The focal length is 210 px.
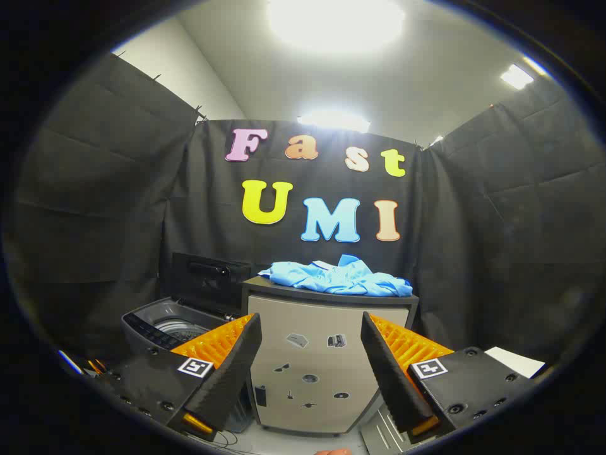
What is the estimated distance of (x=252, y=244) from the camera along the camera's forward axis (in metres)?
1.21

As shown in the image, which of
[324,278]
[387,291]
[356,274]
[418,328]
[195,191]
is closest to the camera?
[387,291]

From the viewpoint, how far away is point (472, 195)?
2.847ft

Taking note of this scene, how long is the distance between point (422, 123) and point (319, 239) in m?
2.66

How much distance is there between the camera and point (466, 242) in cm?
87.4

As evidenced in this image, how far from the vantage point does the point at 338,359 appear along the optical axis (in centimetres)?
38.4

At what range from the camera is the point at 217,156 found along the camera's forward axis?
1233mm

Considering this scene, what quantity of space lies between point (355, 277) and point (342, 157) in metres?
1.09

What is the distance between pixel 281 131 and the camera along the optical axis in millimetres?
1356

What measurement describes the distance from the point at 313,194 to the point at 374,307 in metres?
1.01

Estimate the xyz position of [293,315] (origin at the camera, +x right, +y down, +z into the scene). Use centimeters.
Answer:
(-2.4, 21.7, 40.9)

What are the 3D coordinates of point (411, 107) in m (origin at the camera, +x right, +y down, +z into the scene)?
(1.395, -1.870, 2.033)

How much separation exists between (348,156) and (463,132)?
2.855ft

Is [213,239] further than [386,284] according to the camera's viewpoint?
Yes

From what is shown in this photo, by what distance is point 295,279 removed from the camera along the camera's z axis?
44.1 centimetres

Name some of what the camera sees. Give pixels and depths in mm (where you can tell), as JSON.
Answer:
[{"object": "crumpled light blue garment", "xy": [338, 279]}, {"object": "beige cabinet", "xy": [312, 366], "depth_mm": 393}, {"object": "white sheet", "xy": [515, 361]}, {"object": "grey top-loading washing machine", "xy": [173, 325], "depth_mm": 592}]

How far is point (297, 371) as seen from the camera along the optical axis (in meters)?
0.40

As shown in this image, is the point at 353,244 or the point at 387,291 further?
the point at 353,244
